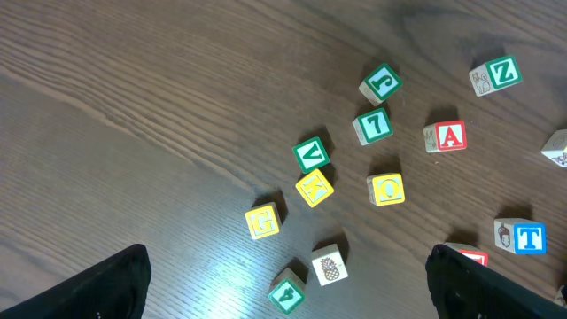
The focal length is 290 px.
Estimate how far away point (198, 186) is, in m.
0.338
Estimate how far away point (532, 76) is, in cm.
31.7
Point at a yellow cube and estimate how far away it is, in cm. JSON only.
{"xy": [314, 187], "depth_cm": 29.9}
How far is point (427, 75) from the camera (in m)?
0.325
